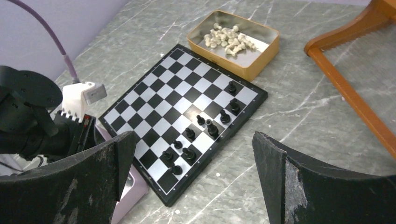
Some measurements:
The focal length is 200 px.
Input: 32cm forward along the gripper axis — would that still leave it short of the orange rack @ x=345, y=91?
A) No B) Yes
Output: A)
